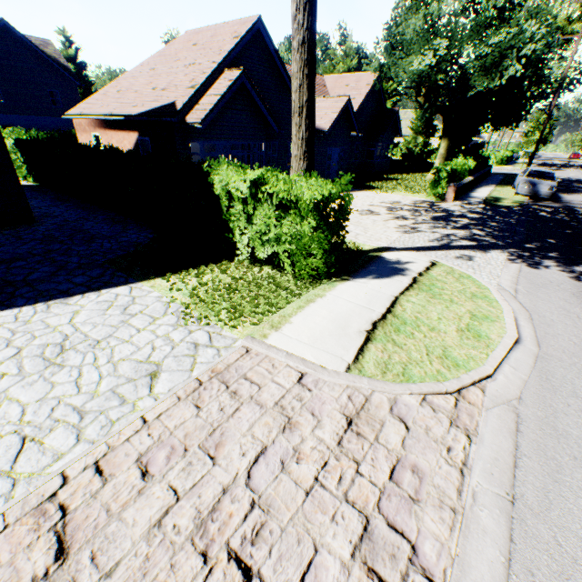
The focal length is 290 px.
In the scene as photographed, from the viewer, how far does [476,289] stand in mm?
6578

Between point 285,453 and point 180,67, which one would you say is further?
point 180,67

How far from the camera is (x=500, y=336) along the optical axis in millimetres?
5016

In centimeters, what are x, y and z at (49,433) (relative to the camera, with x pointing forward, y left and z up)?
(323, 268, -158)

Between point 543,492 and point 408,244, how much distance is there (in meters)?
7.56

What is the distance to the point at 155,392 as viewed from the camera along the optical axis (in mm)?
3793

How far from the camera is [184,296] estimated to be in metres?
5.97

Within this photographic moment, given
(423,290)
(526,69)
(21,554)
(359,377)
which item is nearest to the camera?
(21,554)

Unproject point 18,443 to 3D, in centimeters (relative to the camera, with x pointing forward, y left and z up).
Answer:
(312, 292, -163)

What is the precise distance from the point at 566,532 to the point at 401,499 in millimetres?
1426

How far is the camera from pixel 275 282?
654 centimetres

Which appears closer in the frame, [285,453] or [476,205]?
[285,453]

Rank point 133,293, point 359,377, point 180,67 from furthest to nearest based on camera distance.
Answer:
point 180,67, point 133,293, point 359,377

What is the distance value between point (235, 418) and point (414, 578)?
213cm

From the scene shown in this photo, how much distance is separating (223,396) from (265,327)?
1506mm

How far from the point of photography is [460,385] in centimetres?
399

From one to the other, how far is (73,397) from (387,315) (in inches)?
197

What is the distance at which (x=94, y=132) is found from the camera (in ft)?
55.1

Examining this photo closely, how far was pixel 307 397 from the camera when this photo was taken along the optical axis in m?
3.74

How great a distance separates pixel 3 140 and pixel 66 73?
1343 inches

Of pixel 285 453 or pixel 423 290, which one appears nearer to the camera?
pixel 285 453

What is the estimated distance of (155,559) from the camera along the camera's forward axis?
2.28 meters

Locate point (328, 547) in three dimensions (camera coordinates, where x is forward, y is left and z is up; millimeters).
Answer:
(2402, -312, -2121)
